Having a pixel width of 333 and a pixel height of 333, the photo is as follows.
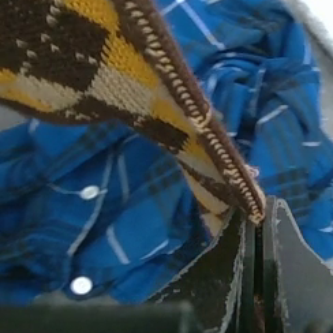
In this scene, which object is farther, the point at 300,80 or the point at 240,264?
the point at 300,80

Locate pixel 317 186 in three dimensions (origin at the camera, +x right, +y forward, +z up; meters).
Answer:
(0.126, 0.436, -0.017)

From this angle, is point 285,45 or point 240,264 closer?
point 240,264

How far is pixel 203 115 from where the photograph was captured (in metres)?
0.103

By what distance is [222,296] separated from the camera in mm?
83

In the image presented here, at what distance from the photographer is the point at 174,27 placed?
42.1 cm

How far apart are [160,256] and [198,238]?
0.032 m

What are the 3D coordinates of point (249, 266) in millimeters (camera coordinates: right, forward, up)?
(15, 100, -19)

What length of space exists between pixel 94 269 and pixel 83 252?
0.048 ft

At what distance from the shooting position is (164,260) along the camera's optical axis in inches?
16.50

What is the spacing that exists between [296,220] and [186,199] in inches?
3.24

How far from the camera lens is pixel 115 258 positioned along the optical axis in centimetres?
38.9

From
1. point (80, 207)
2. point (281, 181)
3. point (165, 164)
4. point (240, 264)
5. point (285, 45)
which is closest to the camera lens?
point (240, 264)

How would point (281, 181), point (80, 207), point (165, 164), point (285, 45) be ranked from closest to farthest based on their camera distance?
point (281, 181) → point (165, 164) → point (80, 207) → point (285, 45)

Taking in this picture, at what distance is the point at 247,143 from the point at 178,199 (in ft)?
0.207

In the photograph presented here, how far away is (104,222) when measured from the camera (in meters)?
0.402

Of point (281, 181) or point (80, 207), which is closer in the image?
point (281, 181)

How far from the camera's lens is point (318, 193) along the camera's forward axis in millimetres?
416

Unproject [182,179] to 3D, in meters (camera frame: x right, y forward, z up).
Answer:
(0.012, 0.380, -0.009)

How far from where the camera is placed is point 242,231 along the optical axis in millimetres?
115

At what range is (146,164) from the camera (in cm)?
41.1

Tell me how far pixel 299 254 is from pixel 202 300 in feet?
0.087

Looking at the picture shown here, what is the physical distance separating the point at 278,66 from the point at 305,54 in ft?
0.230
